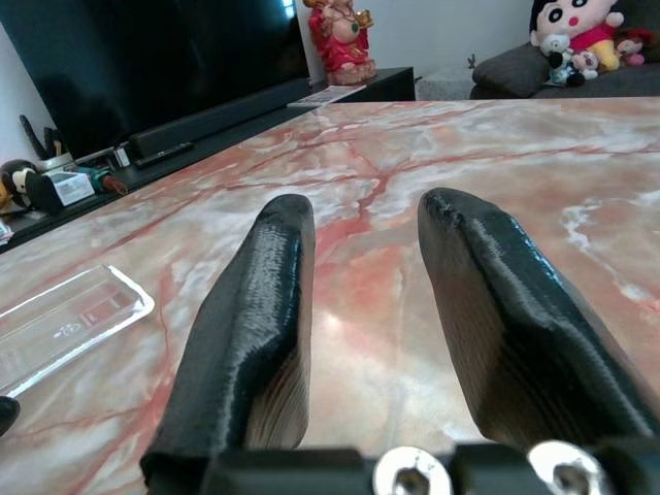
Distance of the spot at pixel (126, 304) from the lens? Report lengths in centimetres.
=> I'd say 32.5 cm.
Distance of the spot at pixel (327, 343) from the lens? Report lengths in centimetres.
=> I'd say 24.4 cm.
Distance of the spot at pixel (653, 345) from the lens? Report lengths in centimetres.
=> I'd say 20.0 cm.
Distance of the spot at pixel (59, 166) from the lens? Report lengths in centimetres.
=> I'd say 131.6 cm.
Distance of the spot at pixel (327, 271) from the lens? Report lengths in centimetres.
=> I'd say 30.8 cm.
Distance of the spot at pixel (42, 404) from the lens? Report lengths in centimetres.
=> I'd say 24.9 cm.
